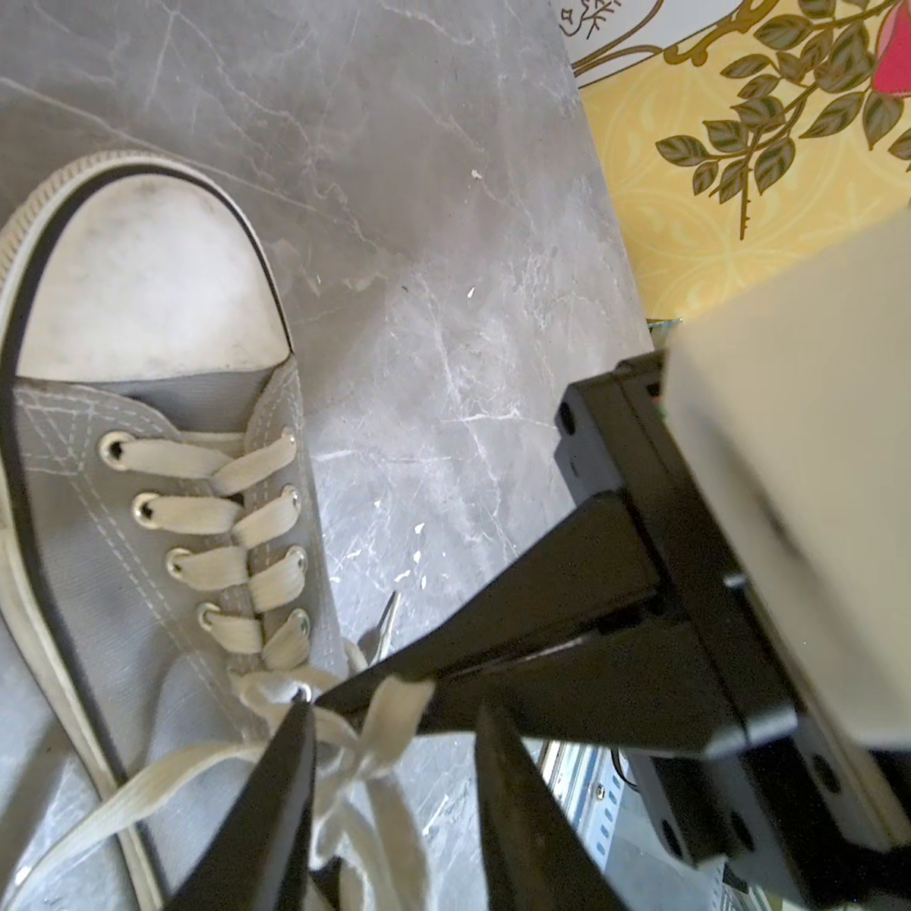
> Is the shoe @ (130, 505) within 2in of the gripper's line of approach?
no
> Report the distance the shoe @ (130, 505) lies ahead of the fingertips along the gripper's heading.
about 4.5cm
